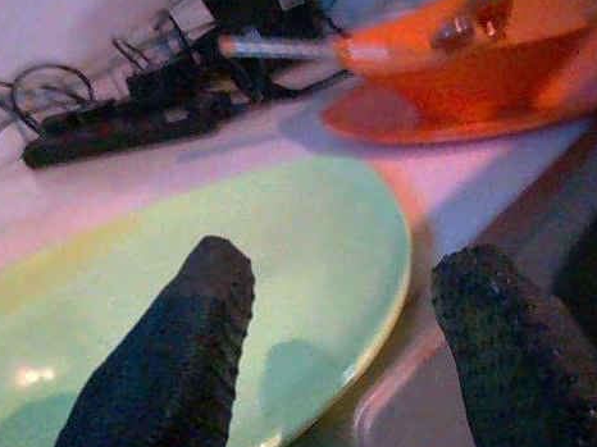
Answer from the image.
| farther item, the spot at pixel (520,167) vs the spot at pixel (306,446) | spot at pixel (520,167) |
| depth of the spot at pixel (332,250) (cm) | 22.7 |
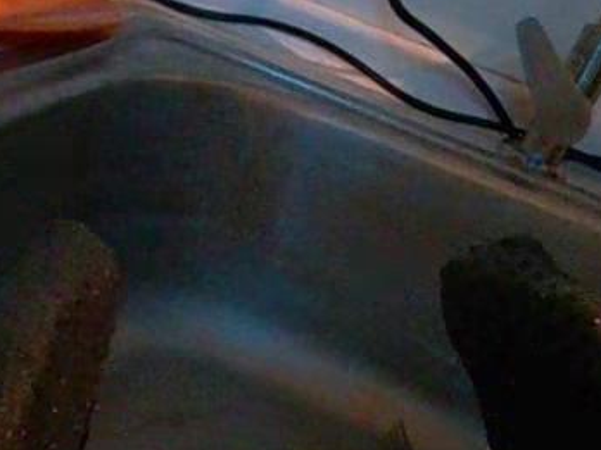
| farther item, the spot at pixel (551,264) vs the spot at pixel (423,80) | spot at pixel (423,80) |
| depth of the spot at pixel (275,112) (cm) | 40.3 |
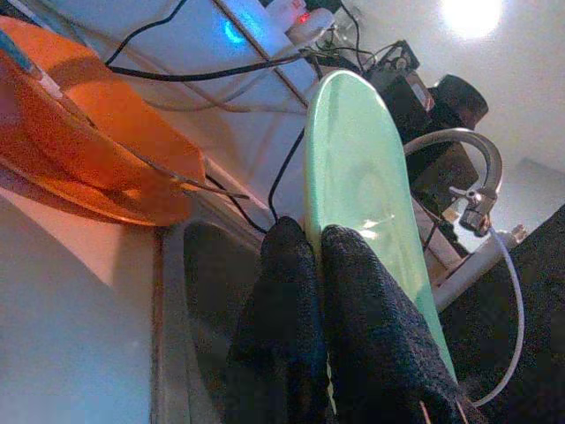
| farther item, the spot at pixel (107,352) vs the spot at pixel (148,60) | spot at pixel (148,60) |
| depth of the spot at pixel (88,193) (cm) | 27.0 |
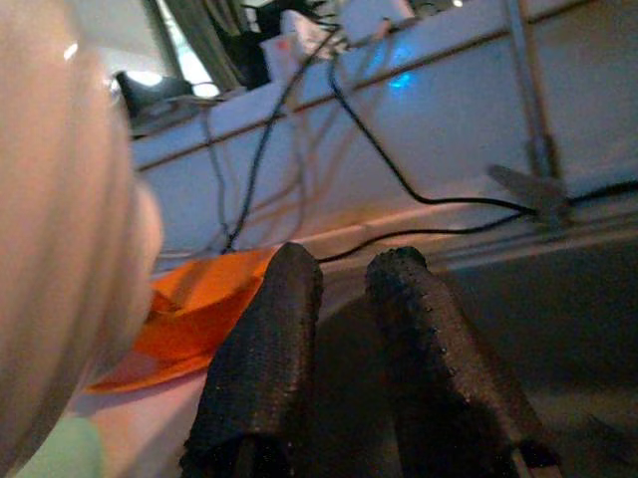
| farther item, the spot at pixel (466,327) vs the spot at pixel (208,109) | spot at pixel (208,109) |
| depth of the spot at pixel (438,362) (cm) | 6.2 |
